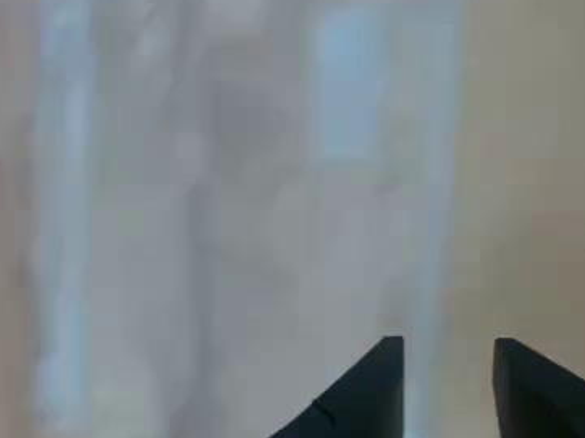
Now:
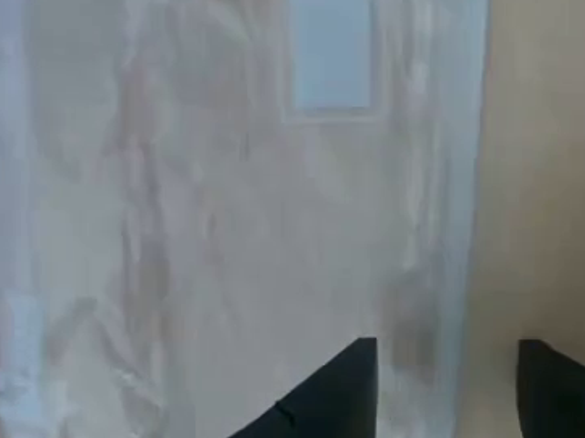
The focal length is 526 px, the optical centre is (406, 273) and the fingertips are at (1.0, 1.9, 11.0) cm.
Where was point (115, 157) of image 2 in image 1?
[166, 194]
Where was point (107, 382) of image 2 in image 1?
[145, 375]
